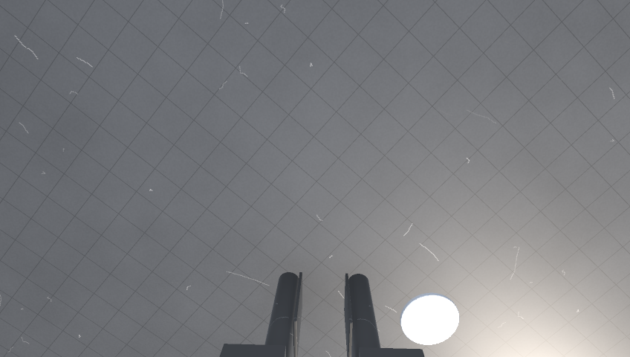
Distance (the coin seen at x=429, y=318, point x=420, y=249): 0.03 m
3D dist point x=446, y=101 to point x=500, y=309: 0.09 m
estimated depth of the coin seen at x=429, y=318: 0.17 m
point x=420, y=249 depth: 0.17 m
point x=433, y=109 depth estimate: 0.15 m
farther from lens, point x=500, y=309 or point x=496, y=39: Point x=500, y=309
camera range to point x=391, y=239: 0.17 m
